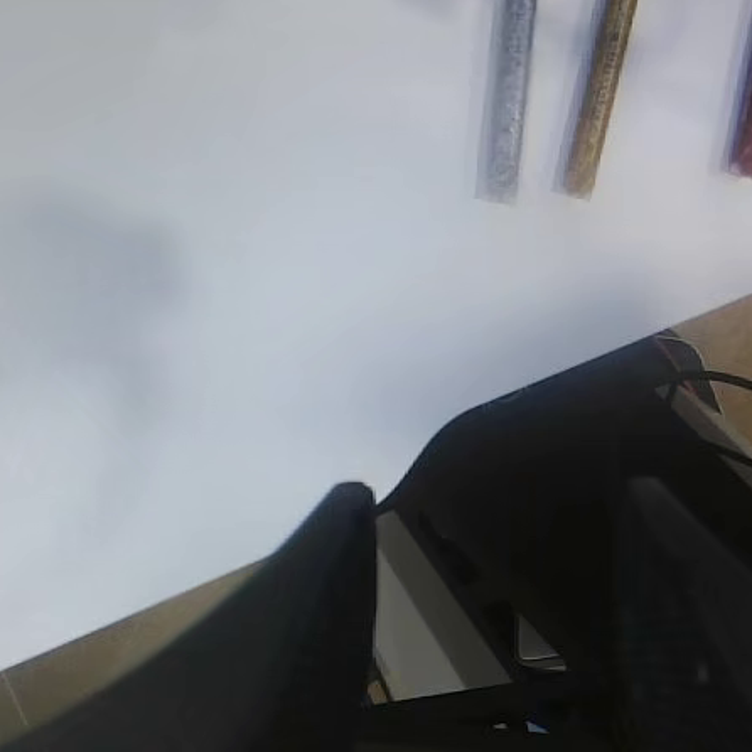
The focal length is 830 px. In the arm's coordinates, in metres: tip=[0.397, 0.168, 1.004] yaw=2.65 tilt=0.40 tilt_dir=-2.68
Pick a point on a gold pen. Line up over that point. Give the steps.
Gold pen: at (611, 42)
Where the gripper would land: (358, 368)
Gap right in the picture ≈ 0.108 m
Gap up in the picture ≈ 0.142 m
Picture right, in the arm's axes = (cos(yaw), sin(yaw)) = (cos(2.65), sin(2.65)) = (-0.882, 0.472)
Picture up, in the arm's axes = (-sin(yaw), cos(yaw)) = (-0.472, -0.882)
Move = gap right × picture right + gap up × picture up = 0.108 × (-0.882, 0.472) + 0.142 × (-0.472, -0.882) = (-0.162, -0.074) m
Target = tip + move = (0.397, 0.168) + (-0.162, -0.074) = (0.235, 0.094) m
Length of the move = √((-0.162)² + (-0.074)²) = 0.178 m
Lined up before the move (within 0.02 m)? 0.178 ≥ 0.02, so no
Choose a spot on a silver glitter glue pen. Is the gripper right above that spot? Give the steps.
Silver glitter glue pen: at (499, 144)
Where the gripper would land: (358, 368)
Gap right in the picture ≈ 0.059 m
Gap up in the picture ≈ 0.097 m
Picture right, in the arm's axes = (cos(yaw), sin(yaw)) = (cos(2.65), sin(2.65)) = (-0.882, 0.472)
Picture up, in the arm's axes = (-sin(yaw), cos(yaw)) = (-0.472, -0.882)
Move = gap right × picture right + gap up × picture up = 0.059 × (-0.882, 0.472) + 0.097 × (-0.472, -0.882) = (-0.098, -0.058) m
Target = tip + move = (0.397, 0.168) + (-0.098, -0.058) = (0.299, 0.110) m
Length of the move = √((-0.098)² + (-0.058)²) = 0.114 m
Lined up (within 0.02 m)? 0.114 ≥ 0.02, so no
